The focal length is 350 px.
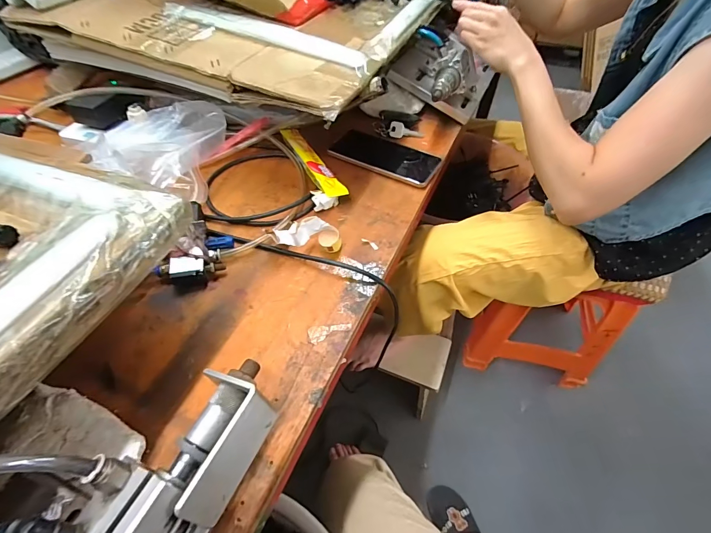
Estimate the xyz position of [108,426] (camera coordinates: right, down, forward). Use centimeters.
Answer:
(-18.8, 12.2, 27.0)

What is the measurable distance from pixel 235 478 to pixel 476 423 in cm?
101.0

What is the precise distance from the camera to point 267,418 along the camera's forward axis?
0.246 metres

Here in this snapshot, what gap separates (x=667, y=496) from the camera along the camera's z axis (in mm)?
916

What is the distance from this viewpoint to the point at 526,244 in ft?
1.854

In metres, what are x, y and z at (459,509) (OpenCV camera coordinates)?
(0.244, 0.572, 0.835)

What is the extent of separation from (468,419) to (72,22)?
1245 mm

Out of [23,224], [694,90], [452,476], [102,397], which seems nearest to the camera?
[23,224]

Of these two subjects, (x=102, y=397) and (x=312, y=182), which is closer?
(x=102, y=397)

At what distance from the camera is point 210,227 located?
1.449 feet

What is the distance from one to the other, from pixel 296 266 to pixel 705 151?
1.765ft

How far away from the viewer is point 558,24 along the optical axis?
0.725m

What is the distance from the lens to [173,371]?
33.1 cm

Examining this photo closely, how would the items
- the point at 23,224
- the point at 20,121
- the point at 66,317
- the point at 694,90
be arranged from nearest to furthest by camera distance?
the point at 66,317 → the point at 23,224 → the point at 694,90 → the point at 20,121

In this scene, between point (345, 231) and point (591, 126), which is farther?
point (591, 126)

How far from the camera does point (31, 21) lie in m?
0.521

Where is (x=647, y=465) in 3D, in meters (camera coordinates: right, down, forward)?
(0.792, 0.540, 0.961)

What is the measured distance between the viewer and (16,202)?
10.81 inches

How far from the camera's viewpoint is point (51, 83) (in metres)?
0.639

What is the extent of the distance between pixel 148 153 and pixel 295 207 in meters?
0.195

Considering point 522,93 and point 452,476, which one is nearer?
point 522,93

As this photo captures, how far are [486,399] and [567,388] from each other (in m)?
0.233

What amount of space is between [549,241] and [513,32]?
31.9 centimetres
